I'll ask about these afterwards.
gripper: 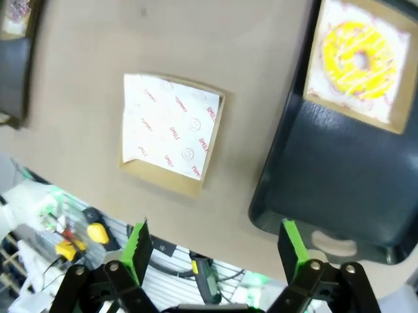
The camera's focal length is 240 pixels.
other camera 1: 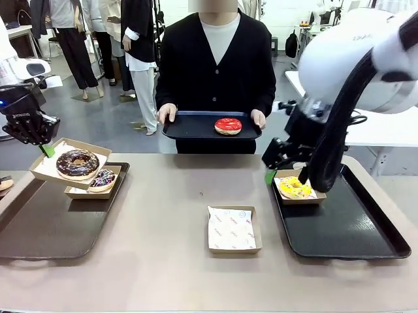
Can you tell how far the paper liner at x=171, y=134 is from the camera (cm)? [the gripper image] 33.0 centimeters
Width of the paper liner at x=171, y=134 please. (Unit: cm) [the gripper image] 12.3 centimeters
